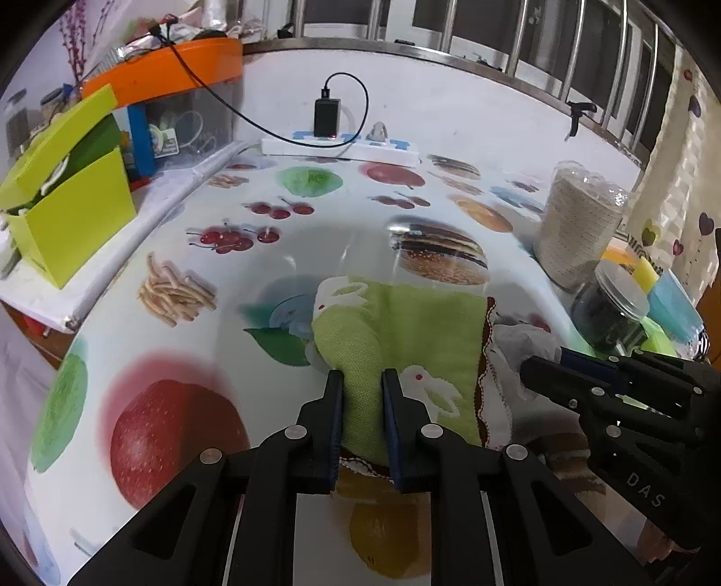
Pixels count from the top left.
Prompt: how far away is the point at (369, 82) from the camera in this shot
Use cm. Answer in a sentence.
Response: Along the camera's viewing axis, the point at (369, 82) is 39.5 cm out.

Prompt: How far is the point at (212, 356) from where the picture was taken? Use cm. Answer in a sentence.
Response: Looking through the camera, the point at (212, 356) is about 14.4 cm away.

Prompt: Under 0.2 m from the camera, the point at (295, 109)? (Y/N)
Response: N

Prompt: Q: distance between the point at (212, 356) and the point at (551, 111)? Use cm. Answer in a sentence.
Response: The straight-line distance between the point at (212, 356) and the point at (551, 111) is 69.7 cm.

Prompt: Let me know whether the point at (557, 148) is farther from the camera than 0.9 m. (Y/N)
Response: N

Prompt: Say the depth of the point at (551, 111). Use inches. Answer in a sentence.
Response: Along the camera's viewing axis, the point at (551, 111) is 14.6 in out.

